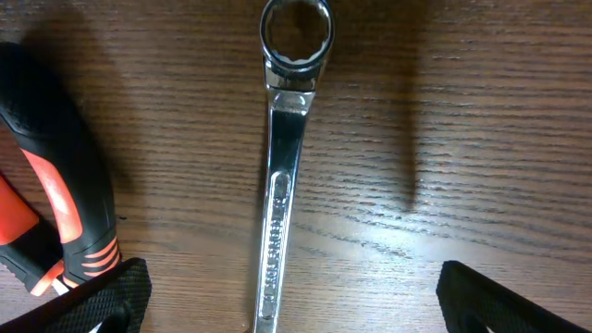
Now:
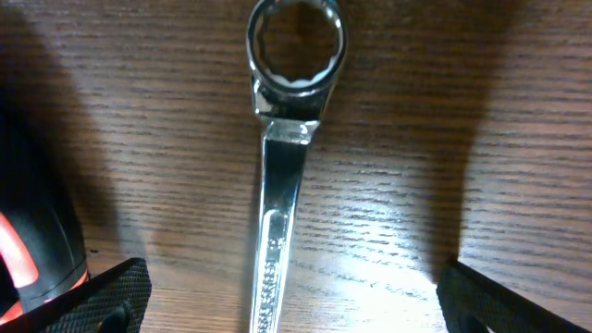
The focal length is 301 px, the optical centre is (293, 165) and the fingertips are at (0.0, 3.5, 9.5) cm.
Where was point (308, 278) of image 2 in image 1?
[308, 240]
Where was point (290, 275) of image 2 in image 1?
[292, 237]
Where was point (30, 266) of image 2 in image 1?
[75, 223]
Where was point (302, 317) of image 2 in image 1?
[303, 278]
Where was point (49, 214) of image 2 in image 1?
[91, 184]
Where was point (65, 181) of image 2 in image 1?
[103, 155]
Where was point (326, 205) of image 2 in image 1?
[322, 171]
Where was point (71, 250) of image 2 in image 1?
[107, 213]
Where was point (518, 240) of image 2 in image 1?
[483, 199]
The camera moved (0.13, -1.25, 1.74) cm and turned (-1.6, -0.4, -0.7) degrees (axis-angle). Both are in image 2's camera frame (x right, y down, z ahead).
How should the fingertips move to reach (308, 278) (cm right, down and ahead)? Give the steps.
Same point in image 1: (308, 240)
Lens distortion: small
Corrected for the turn = (308, 240) rotated by (1.6, 0.4, 0.7) degrees = (309, 231)
Parallax in y = 231 - 278 = -47 px
Pixels from centre = 231 - 165 = 66 px
Depth = (focal length × move down - pixels from centre × move ahead) / parallax = (301 × (-1.25) - 66 × 1.74) / (-47) = (-376.25 - 114.84) / (-47) = -491.09 / (-47) = 10.4 cm
Right of the camera = (x - centre x) × depth / focal length = (308 - 293) × 10.4 / 301 = 0.5 cm
Down from the camera = (y - centre y) × depth / focal length = (278 - 165) × 10.4 / 301 = 3.9 cm
Offset = (right, down, depth) - fingertips = (0.5, 3.9, 10.4) - (0.0, 3.5, 9.5) = (0.5, 0.4, 0.9) cm
Would closing now pinch that exact spot? maybe
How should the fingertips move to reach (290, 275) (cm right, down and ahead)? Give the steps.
Same point in image 1: (292, 237)
Lens distortion: small
Corrected for the turn = (292, 237) rotated by (1.6, 0.4, 0.7) degrees = (293, 228)
Parallax in y = 228 - 275 = -47 px
Pixels from centre = 228 - 165 = 63 px
Depth = (focal length × move down - pixels from centre × move ahead) / parallax = (301 × (-1.25) - 63 × 1.74) / (-47) = (-376.25 - 109.62) / (-47) = -485.87 / (-47) = 10.3 cm
Right of the camera = (x - centre x) × depth / focal length = (290 - 293) × 10.3 / 301 = -0.1 cm
Down from the camera = (y - centre y) × depth / focal length = (275 - 165) × 10.3 / 301 = 3.8 cm
Offset = (right, down, depth) - fingertips = (-0.1, 3.8, 10.3) - (0.0, 3.5, 9.5) = (-0.1, 0.3, 0.8) cm
Would closing now pinch that exact spot? maybe
